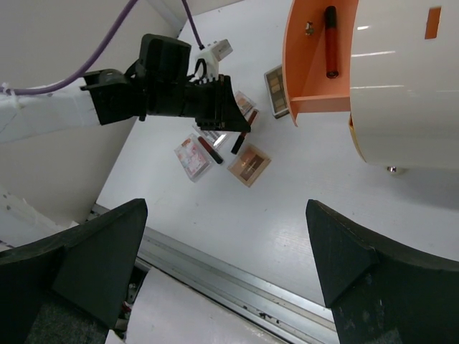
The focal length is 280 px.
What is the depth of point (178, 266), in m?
0.56
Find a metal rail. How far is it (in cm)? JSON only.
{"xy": [237, 287], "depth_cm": 47.1}
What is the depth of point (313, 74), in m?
0.32
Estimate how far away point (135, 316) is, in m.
0.55
